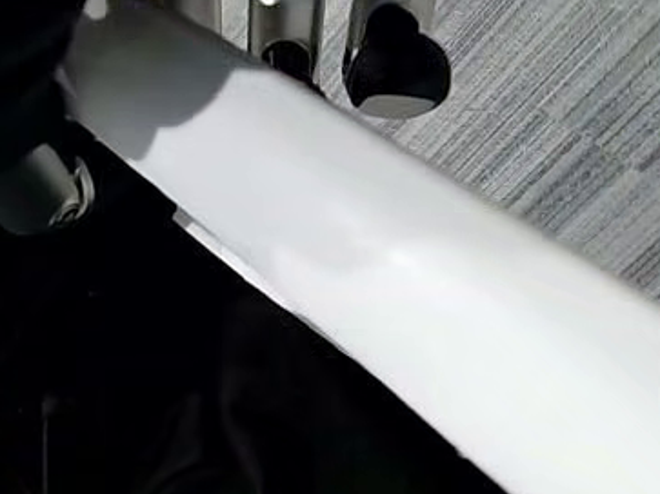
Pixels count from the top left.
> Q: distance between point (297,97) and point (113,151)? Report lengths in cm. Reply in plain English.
As the crow flies, point (297,97) to point (113,151) is 3.4cm.
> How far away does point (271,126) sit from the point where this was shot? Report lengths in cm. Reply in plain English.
The camera depth at point (271,126) is 8.1cm.
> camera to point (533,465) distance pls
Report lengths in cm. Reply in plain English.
From the lens, point (533,465) is about 7.5cm away.
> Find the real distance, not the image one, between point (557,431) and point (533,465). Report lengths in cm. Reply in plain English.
The distance of point (557,431) from point (533,465) is about 0.6cm.
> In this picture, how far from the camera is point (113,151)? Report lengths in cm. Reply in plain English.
The range from the camera to point (113,151) is 9.3cm.
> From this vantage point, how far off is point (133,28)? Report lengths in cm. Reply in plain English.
In camera coordinates, point (133,28) has a depth of 8.7cm.
